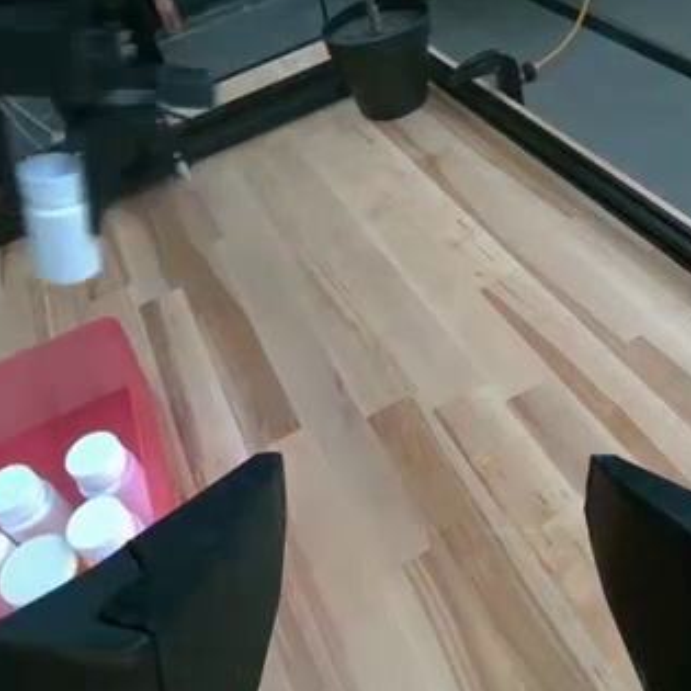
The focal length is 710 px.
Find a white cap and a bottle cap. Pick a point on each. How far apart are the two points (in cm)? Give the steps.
White cap: pixel (99, 529), depth ≈ 41.2 cm
Bottle cap: pixel (42, 564), depth ≈ 40.7 cm
Gap across the image ≈ 3.7 cm
Depth gap = 41.2 − 40.7 = 0.5 cm
Distance = √(gap across the image² + depth gap²) = √(3.7² + 0.5²) = 3.7 cm
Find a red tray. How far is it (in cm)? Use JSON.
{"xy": [7, 415], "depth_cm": 57.5}
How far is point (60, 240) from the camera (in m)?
0.418
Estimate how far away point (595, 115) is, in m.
2.267
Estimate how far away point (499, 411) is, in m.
0.497
